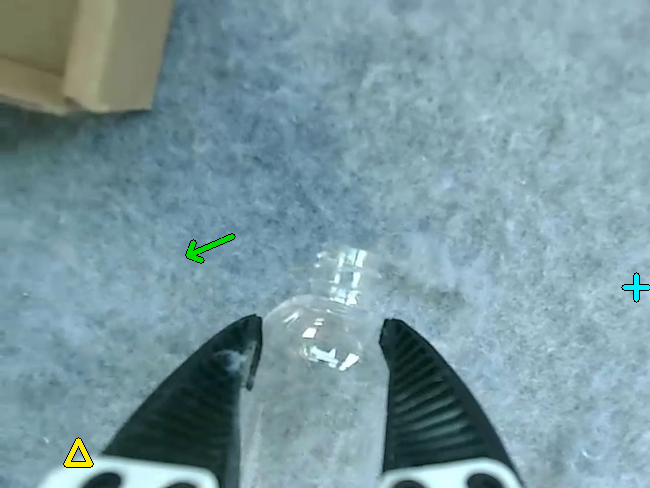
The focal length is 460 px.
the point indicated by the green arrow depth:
133 millimetres
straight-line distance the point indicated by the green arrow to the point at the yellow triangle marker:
80 millimetres
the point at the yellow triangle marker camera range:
151 millimetres
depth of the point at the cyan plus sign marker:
146 millimetres
